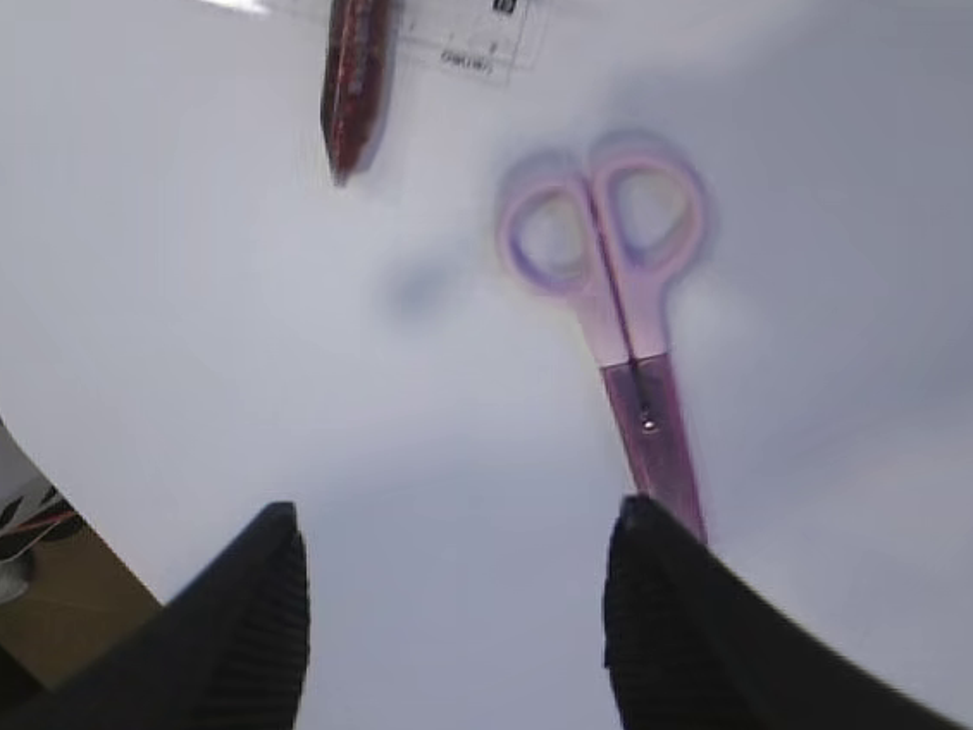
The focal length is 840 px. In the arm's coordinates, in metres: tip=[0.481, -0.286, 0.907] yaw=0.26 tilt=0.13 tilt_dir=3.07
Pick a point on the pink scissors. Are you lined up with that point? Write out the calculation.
Pink scissors: pixel (615, 288)
Spot straight below the gripper: (497, 280)
Gap right in the picture: about 0.031 m
Gap up in the picture: about 0.000 m
Picture right, in the arm's axes = (cos(yaw), sin(yaw)) = (cos(0.26), sin(0.26)) = (0.966, 0.257)
Picture up, in the arm's axes = (-sin(yaw), cos(yaw)) = (-0.257, 0.966)
Move = gap right * picture right + gap up * picture up = 0.031 * (0.966, 0.257) + 0.000 * (-0.257, 0.966) = (0.030, 0.008) m
Target = tip + move = (0.481, -0.286) + (0.030, 0.008) = (0.511, -0.278) m
Distance to move = sqrt(0.030^2 + 0.008^2) = 0.031 m
Lined up (within 0.02 m)? 0.031 >= 0.02, so no
